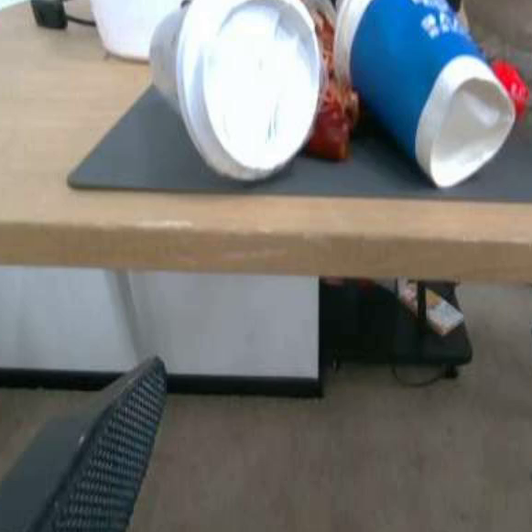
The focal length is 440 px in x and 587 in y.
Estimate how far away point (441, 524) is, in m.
0.947
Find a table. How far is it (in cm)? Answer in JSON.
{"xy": [301, 244], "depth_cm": 23.4}
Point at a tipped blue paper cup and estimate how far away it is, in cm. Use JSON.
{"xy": [418, 74], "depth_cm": 24.9}
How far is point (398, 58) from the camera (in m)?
0.262
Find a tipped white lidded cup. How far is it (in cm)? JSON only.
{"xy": [241, 74], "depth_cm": 23.0}
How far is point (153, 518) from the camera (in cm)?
94.0
